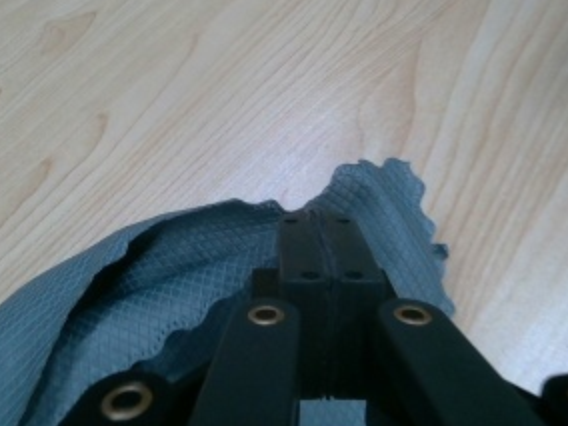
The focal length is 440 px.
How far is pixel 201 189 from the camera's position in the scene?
18.2cm

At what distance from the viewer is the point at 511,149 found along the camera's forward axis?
0.606 feet

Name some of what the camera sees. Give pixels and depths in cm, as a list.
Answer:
- cloth (95,331): 14.2 cm

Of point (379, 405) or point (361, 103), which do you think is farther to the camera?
point (361, 103)

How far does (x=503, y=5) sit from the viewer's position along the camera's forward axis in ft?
0.744

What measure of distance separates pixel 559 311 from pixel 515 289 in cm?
1.5

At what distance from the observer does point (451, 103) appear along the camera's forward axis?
198 mm

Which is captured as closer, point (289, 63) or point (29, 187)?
point (29, 187)

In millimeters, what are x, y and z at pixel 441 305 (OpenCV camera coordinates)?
(53, 31, 148)

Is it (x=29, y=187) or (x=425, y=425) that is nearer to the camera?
(x=425, y=425)

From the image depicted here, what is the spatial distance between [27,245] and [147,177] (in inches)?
2.18

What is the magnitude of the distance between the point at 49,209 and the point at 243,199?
3.26 inches

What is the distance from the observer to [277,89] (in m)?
0.206

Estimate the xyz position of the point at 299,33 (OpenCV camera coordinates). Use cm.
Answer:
(0.7, -9.2, 22.4)

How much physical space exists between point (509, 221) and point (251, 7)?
0.553ft

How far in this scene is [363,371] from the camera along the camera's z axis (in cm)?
7.9

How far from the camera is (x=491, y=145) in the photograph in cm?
18.6

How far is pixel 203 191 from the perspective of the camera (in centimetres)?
18.1
